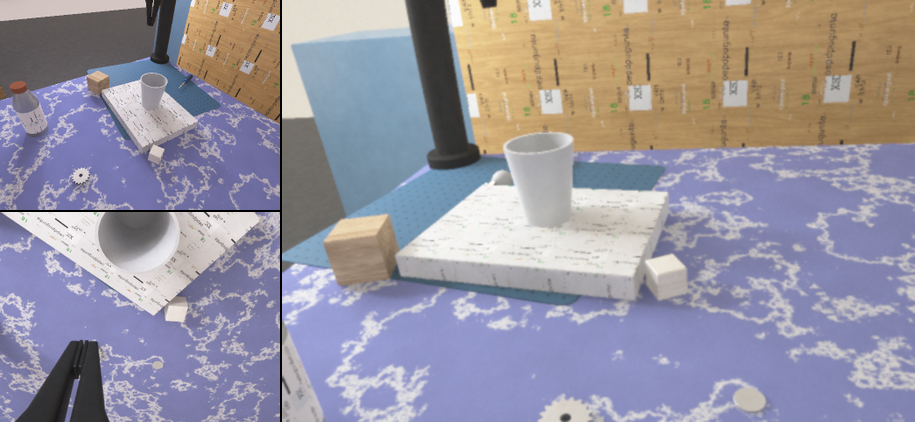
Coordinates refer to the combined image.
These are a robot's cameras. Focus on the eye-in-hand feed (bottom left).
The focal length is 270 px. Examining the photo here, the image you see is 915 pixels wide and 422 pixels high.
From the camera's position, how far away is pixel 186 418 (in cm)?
65.2

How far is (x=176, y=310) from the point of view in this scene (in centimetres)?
41.0

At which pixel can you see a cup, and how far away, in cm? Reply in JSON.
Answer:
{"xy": [137, 239], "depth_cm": 30.8}

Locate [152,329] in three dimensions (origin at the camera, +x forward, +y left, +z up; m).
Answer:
(0.471, -0.021, -0.021)

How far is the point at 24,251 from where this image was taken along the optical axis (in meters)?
0.378

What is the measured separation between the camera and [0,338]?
0.477 metres

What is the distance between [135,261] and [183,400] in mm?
418

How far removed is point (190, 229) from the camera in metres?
0.333

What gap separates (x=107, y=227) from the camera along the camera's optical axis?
0.898 ft

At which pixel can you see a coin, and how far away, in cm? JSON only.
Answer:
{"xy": [157, 365], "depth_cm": 52.7}

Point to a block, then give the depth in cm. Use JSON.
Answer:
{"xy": [176, 309], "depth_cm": 41.0}

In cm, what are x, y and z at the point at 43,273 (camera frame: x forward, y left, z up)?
(39.9, 14.0, 6.3)

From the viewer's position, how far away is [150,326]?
46.7cm

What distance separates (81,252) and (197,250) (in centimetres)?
14.8

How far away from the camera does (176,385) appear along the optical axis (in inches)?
22.51

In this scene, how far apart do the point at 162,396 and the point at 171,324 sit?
8.07 inches
